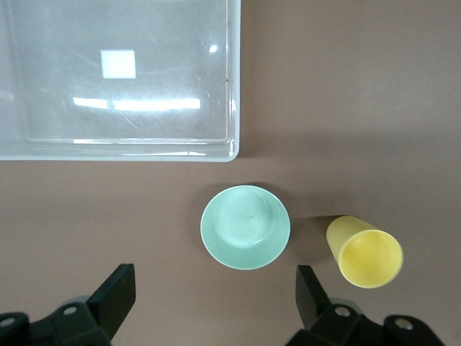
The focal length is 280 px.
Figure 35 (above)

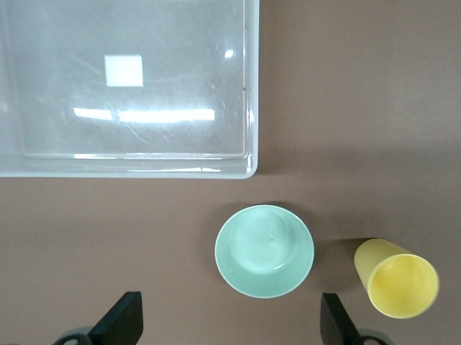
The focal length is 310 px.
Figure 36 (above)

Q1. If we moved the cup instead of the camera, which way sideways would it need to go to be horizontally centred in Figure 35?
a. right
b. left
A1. b

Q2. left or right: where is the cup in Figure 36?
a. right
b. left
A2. a

